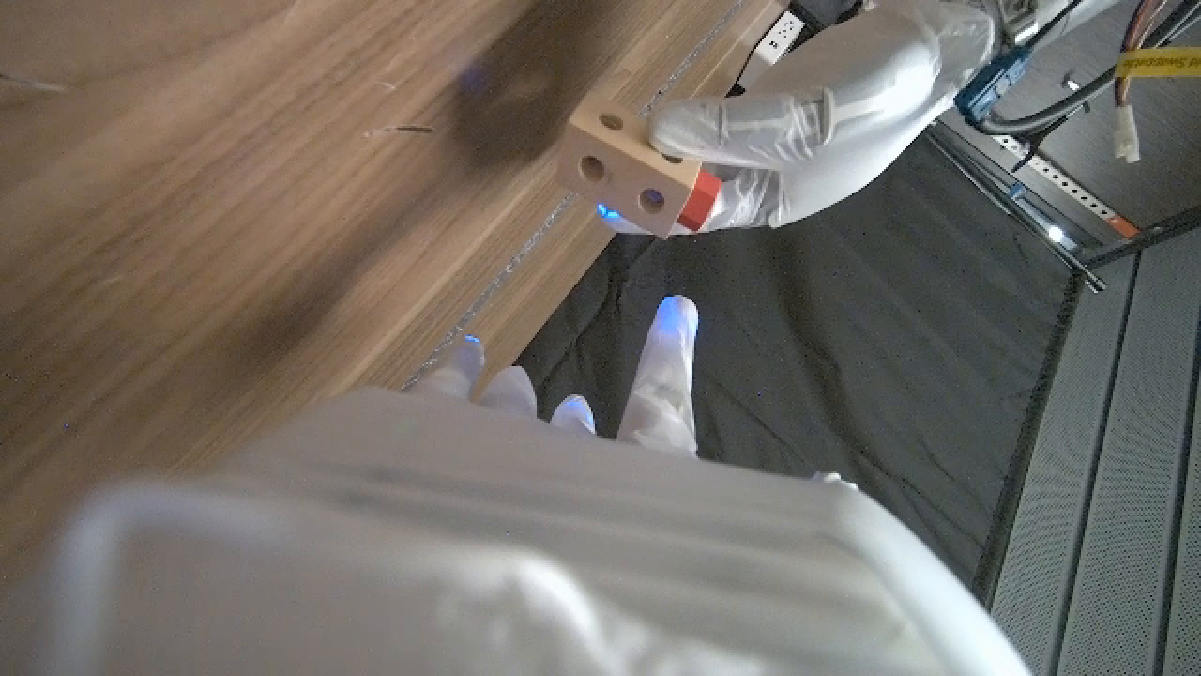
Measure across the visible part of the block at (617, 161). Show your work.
True size ~ 7.4 cm
Edges: (567, 122), (702, 227)
Size in the image = sqrt((702 - 567)**2 + (227 - 122)**2) = 171 px
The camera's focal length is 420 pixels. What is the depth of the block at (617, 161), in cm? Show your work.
Distance = focal length * true size / size in the image = 420 * 7.4 / 171 = 18.2 cm
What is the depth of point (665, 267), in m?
0.706
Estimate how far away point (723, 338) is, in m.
0.694
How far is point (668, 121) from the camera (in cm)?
17.5
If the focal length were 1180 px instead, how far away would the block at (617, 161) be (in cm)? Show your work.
Distance = focal length * true size / size in the image = 1180 * 7.4 / 171 = 51.1 cm
